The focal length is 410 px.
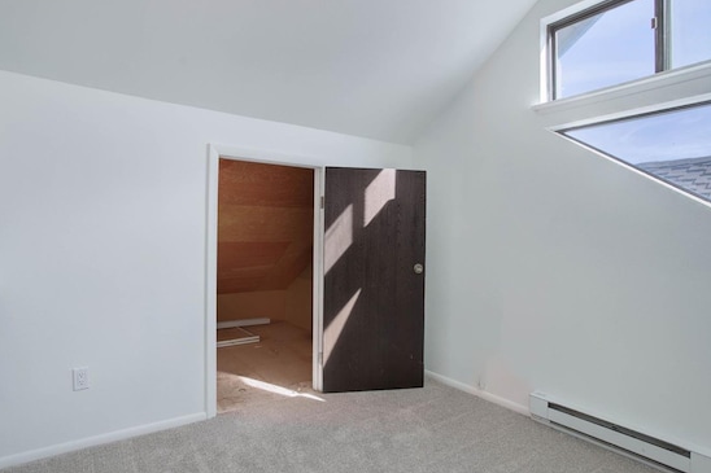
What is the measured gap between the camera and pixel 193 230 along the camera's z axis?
2.56 m

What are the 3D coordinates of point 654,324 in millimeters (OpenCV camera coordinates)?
(1590, 468, 2217)

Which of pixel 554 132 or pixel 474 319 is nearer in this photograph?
pixel 554 132

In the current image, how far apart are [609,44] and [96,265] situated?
3.25m

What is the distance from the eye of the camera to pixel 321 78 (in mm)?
2712

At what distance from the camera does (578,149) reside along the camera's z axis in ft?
8.25

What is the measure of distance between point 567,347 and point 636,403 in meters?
0.43

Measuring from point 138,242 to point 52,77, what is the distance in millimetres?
962

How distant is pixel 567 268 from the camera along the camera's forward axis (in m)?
2.57

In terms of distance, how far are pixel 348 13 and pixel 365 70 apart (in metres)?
0.46

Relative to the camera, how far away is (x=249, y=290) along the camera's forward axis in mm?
5458

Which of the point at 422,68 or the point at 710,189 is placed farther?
the point at 422,68

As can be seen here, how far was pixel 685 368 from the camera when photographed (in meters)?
2.11

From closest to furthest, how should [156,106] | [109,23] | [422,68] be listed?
[109,23] → [156,106] → [422,68]

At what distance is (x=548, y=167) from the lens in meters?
2.67

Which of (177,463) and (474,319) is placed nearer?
(177,463)

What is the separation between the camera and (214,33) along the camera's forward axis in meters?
2.21

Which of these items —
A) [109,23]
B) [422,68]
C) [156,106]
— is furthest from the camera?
[422,68]

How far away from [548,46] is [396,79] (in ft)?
3.37

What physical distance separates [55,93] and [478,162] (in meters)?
2.70

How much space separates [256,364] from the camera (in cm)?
369

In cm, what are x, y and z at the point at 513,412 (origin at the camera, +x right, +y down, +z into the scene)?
(106, 119, 279)

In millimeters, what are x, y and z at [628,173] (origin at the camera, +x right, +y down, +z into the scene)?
(1514, -354, 2300)
